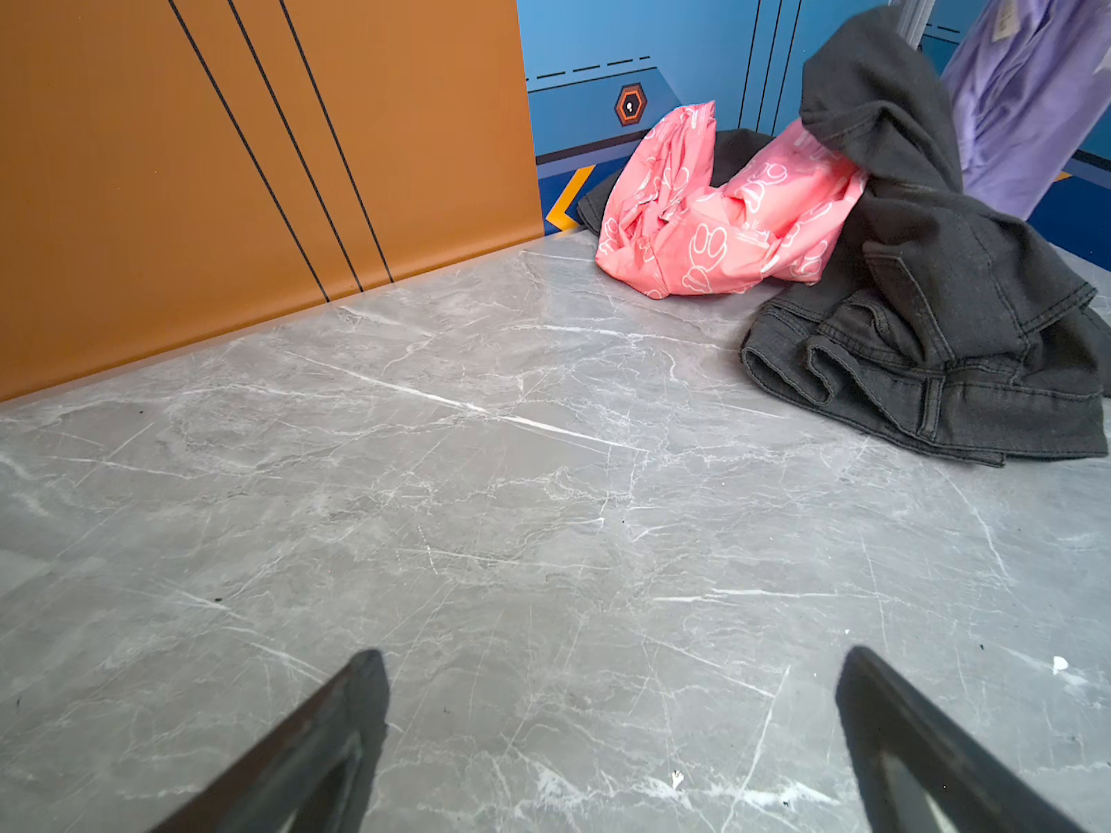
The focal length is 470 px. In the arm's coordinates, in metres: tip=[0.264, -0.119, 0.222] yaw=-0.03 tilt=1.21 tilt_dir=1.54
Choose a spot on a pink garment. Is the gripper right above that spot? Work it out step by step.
Pink garment: at (690, 238)
Where the gripper would land: (616, 795)
Error right in the image ≈ 0.075 m
Error up in the image ≈ 0.405 m
Image right, in the arm's axes = (cos(yaw), sin(yaw)) = (cos(-0.03), sin(-0.03)) = (1.000, -0.030)
Image up, in the arm's axes = (-sin(yaw), cos(yaw)) = (0.030, 1.000)
Move = error right × image right + error up × image up = 0.075 × (1.000, -0.030) + 0.405 × (0.030, 1.000) = (0.087, 0.403) m
Target = tip + move = (0.264, -0.119) + (0.087, 0.403) = (0.351, 0.284) m
Length of the move = √(0.087² + 0.403²) = 0.412 m
Lined up (within 0.02 m)? 0.412 ≥ 0.02, so no
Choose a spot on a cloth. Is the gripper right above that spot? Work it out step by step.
Cloth: at (945, 342)
Where the gripper would land: (616, 795)
Error right in the image ≈ 0.262 m
Error up in the image ≈ 0.258 m
Image right, in the arm's axes = (cos(yaw), sin(yaw)) = (cos(-0.03), sin(-0.03)) = (1.000, -0.030)
Image up, in the arm's axes = (-sin(yaw), cos(yaw)) = (0.030, 1.000)
Move = error right × image right + error up × image up = 0.262 × (1.000, -0.030) + 0.258 × (0.030, 1.000) = (0.270, 0.250) m
Target = tip + move = (0.264, -0.119) + (0.270, 0.250) = (0.534, 0.131) m
Length of the move = √(0.270² + 0.250²) = 0.368 m
Lined up (within 0.02 m)? 0.368 ≥ 0.02, so no
